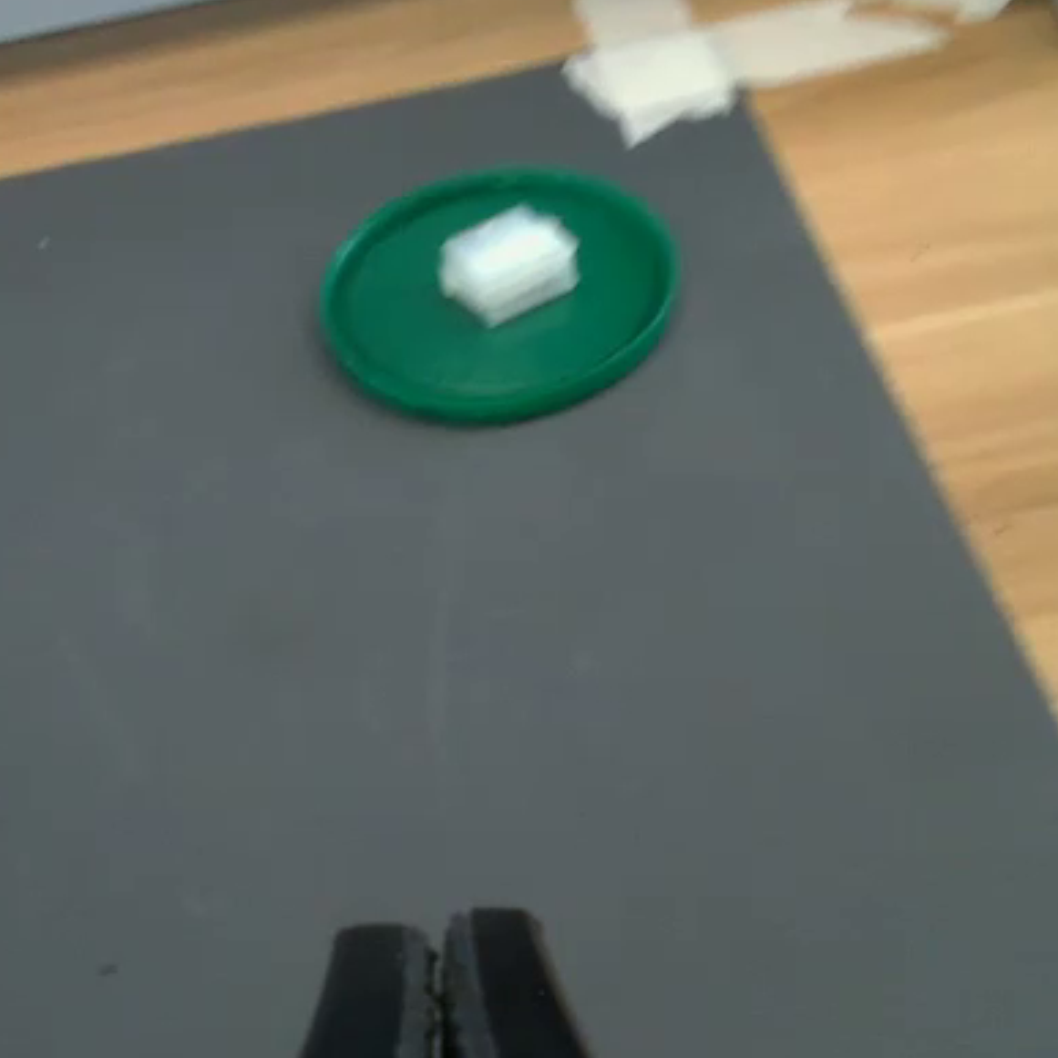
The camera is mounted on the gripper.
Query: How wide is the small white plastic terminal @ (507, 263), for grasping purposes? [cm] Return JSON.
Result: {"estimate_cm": 3.4}
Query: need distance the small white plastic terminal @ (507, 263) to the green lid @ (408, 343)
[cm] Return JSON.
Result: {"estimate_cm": 3.2}
